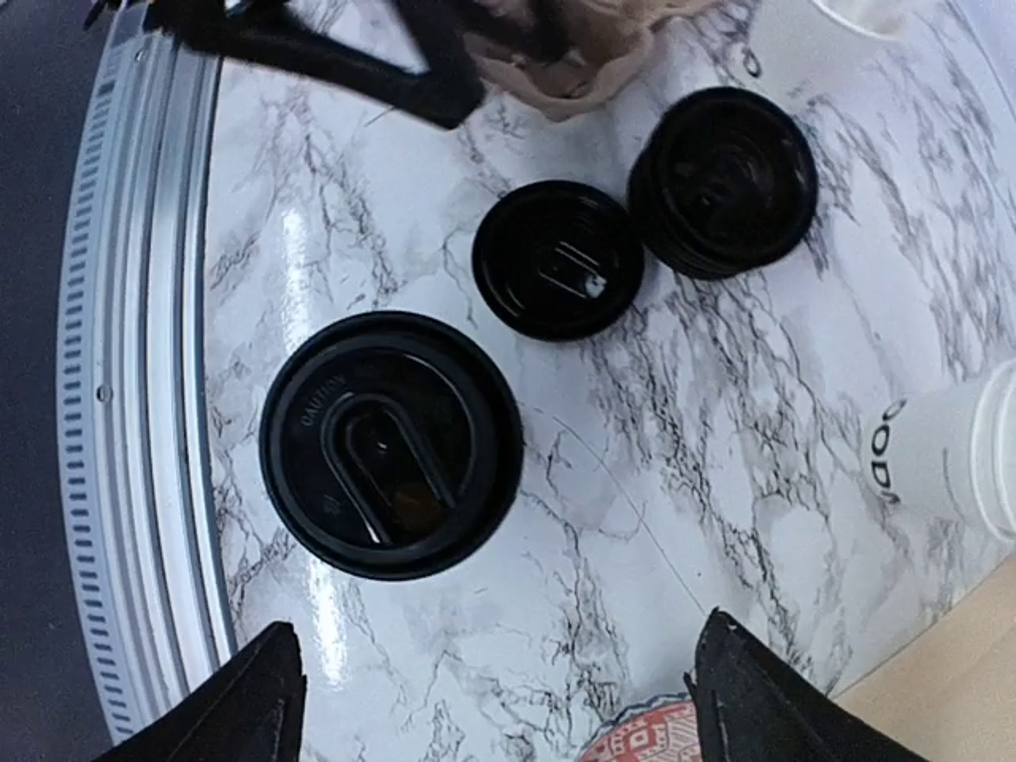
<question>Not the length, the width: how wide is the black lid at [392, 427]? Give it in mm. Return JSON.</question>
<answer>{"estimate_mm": 84}</answer>
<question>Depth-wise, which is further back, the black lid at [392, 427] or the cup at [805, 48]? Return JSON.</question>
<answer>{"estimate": "cup"}</answer>
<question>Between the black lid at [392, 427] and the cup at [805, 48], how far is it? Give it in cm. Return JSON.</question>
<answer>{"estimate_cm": 30.3}</answer>
